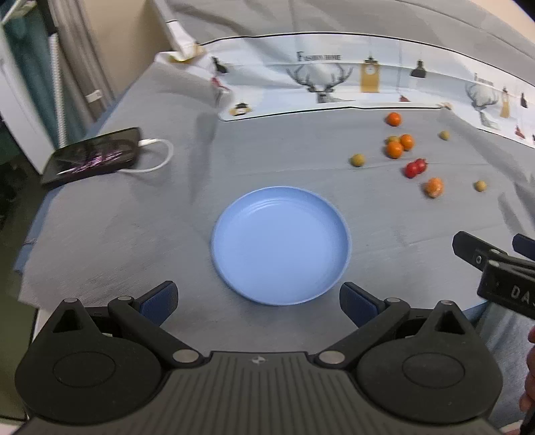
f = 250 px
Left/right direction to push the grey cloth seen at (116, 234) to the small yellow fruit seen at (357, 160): right.
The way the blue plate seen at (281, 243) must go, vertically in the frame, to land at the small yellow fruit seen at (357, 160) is up.
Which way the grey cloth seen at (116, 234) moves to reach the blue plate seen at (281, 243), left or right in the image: right.
